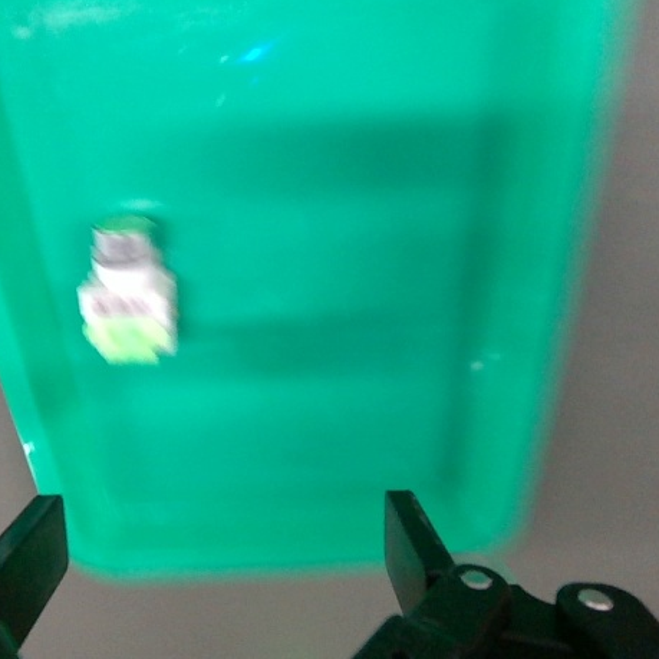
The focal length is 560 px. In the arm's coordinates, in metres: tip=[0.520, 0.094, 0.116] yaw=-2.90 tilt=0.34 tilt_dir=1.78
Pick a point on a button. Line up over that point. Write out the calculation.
Button: at (128, 290)
Where the gripper would land: (244, 336)
Error right in the picture ~ -0.048 m
Error up in the picture ~ 0.036 m
Picture right, in the arm's axes = (cos(yaw), sin(yaw)) = (cos(-2.90), sin(-2.90)) = (-0.971, -0.239)
Picture up, in the arm's axes = (-sin(yaw), cos(yaw)) = (0.239, -0.971)
Move = error right * picture right + error up * picture up = -0.048 * (-0.971, -0.239) + 0.036 * (0.239, -0.971) = (0.055, -0.023) m
Goal = tip + move = (0.520, 0.094) + (0.055, -0.023) = (0.575, 0.071) m
Length of the move = sqrt(0.055**2 + (-0.023)**2) = 0.060 m
Already lined up (within 0.02 m)? 0.060 >= 0.02, so no
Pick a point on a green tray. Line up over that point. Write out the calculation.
Green tray: at (517, 329)
Where the gripper would land: (244, 336)
Error right in the picture ~ 0.130 m
Error up in the picture ~ 0.009 m
Picture right, in the arm's axes = (cos(yaw), sin(yaw)) = (cos(-2.90), sin(-2.90)) = (-0.971, -0.239)
Picture up, in the arm's axes = (-sin(yaw), cos(yaw)) = (0.239, -0.971)
Move = error right * picture right + error up * picture up = 0.130 * (-0.971, -0.239) + 0.009 * (0.239, -0.971) = (-0.124, -0.040) m
Goal = tip + move = (0.520, 0.094) + (-0.124, -0.040) = (0.396, 0.054) m
Length of the move = sqrt((-0.124)**2 + (-0.040)**2) = 0.130 m
Already lined up (within 0.02 m)? 0.130 >= 0.02, so no
